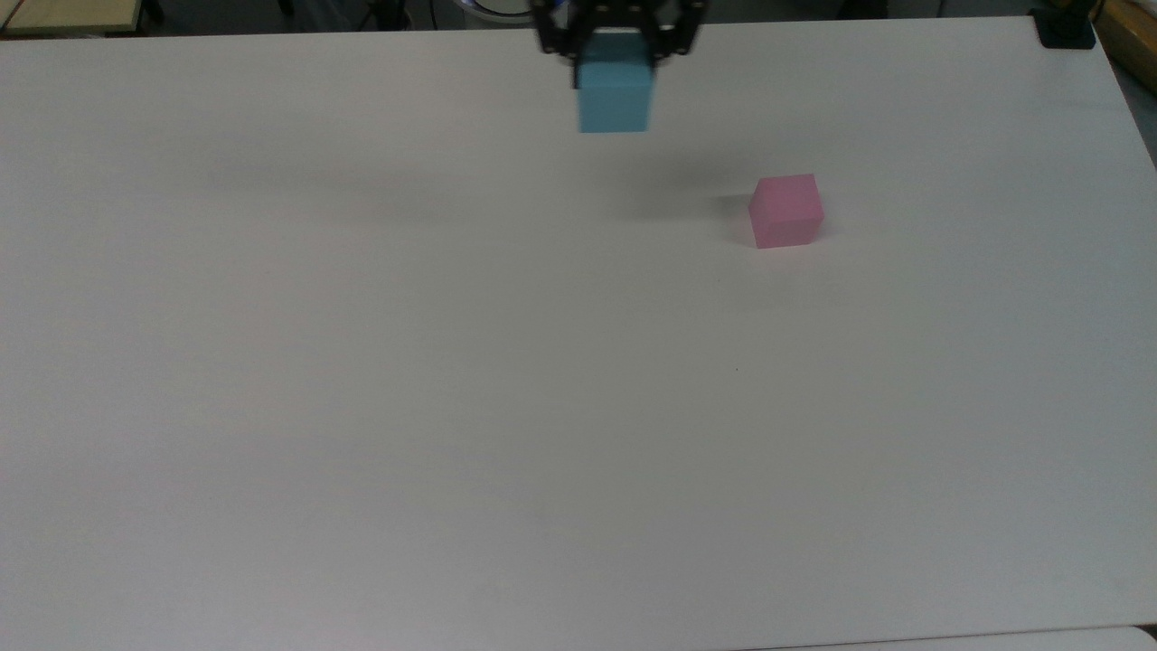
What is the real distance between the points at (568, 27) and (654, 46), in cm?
7.4
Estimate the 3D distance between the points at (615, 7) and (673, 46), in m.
0.064
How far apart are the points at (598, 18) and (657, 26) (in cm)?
6.5
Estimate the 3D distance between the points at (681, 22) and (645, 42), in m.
0.032
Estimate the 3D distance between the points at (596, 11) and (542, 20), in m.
0.045
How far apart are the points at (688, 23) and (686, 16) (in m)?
0.007
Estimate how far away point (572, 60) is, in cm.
67.5
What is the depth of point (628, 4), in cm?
61.8
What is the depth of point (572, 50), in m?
0.664
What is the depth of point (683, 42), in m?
0.656
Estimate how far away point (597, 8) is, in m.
0.616
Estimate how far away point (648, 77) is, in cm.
69.2
